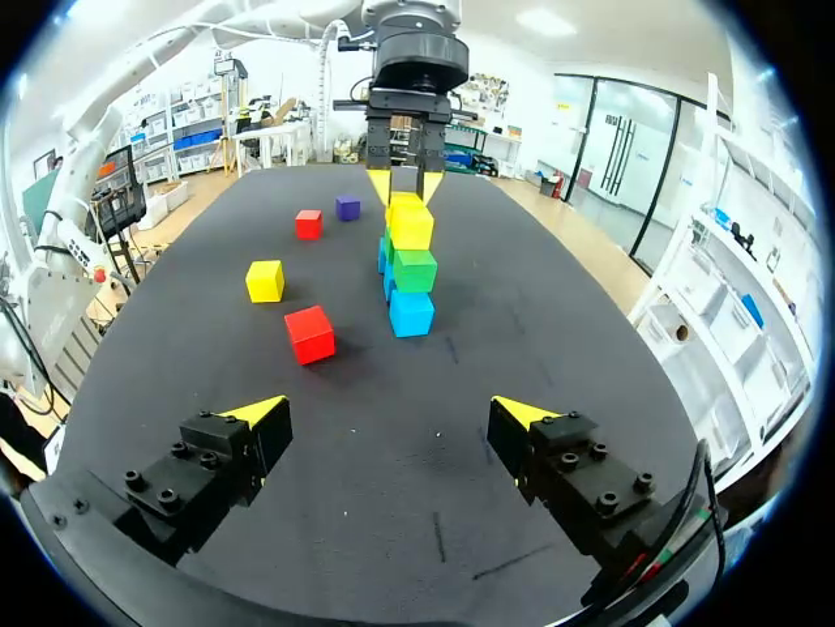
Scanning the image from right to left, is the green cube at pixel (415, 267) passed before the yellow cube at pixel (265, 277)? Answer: yes
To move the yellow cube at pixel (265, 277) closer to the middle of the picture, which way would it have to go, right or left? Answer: right
